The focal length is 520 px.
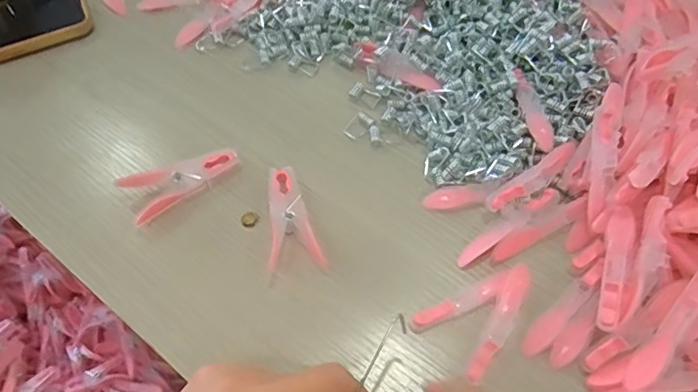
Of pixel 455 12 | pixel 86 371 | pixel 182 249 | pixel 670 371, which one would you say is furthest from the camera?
pixel 86 371

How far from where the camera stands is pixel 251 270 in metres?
0.318

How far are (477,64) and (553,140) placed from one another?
0.289 ft

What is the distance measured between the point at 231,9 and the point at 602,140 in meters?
0.303

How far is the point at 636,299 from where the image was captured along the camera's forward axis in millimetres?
278

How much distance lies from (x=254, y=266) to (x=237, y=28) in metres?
0.216

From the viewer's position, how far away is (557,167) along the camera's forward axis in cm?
33.7

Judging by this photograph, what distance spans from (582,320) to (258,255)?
193 mm

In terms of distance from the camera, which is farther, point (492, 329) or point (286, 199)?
point (286, 199)

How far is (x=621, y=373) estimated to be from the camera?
27.2 cm

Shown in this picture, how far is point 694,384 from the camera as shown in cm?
26.7

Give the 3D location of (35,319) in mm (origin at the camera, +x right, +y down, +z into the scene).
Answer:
(-446, 177, 739)

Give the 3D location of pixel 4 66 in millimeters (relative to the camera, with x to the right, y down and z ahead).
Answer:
(-281, -106, 422)

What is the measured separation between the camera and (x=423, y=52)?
400 millimetres

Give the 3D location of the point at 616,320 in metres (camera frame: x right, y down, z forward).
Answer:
(0.142, 0.066, 0.276)

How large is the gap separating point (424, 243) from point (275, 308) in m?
0.100

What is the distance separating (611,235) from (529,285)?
0.186 feet

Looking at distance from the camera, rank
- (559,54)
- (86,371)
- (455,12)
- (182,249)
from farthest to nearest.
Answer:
(86,371), (455,12), (559,54), (182,249)

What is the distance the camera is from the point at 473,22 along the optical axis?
41.4 cm

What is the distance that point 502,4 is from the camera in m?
0.416

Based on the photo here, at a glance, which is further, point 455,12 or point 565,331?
point 455,12

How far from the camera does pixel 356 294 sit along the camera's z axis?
31.2 centimetres
